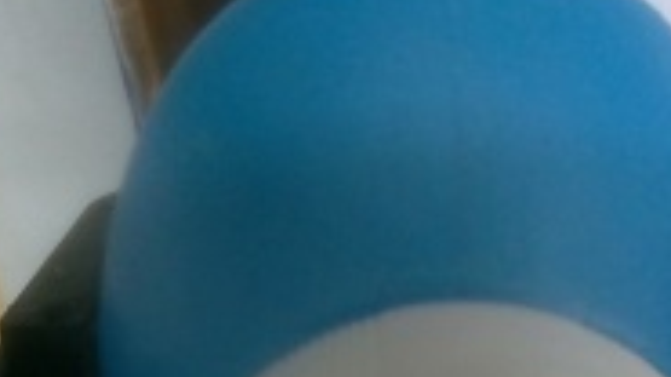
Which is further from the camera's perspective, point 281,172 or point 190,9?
point 190,9

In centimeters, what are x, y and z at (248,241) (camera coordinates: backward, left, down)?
(-8.0, 0.9, 0.5)

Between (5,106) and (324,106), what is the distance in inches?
11.06

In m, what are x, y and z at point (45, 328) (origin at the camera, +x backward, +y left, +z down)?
(-0.087, 0.033, 0.016)

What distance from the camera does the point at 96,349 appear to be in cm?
8.9

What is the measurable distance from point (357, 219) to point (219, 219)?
15 millimetres

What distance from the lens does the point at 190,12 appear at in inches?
7.95

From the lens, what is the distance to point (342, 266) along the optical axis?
77mm

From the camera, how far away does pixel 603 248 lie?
78 mm

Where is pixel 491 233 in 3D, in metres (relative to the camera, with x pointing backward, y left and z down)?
(-0.077, -0.015, 0.004)

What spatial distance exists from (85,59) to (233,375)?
0.267 m

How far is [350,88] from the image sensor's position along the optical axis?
0.082m

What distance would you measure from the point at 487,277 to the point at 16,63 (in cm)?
29.0

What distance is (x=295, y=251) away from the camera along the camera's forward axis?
0.078 metres

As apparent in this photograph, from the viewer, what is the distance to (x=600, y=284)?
77 mm

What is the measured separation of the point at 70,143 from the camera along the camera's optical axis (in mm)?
329

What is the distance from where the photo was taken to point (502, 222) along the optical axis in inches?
3.05

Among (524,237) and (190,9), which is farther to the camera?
(190,9)
